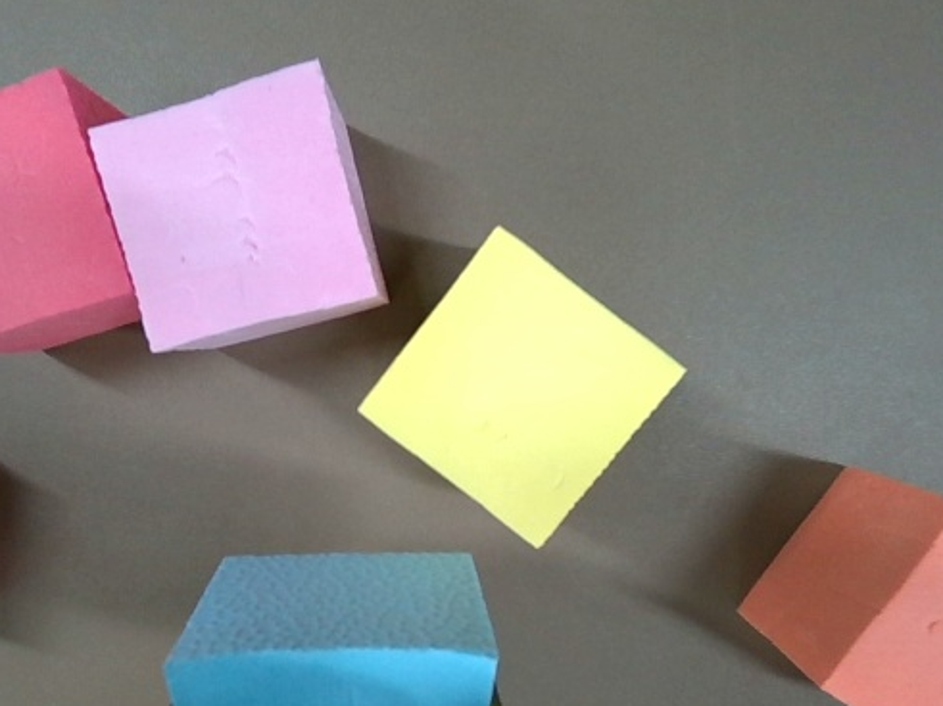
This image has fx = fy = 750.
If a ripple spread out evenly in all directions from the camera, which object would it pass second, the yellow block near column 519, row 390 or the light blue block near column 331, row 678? the yellow block
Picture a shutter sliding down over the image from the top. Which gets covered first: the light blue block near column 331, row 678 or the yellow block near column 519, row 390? the yellow block
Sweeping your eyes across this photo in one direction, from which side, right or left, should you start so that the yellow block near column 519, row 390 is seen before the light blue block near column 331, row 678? right
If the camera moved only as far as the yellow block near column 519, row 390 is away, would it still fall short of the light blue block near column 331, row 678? no
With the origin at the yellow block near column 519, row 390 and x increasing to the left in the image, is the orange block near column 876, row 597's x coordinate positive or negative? negative
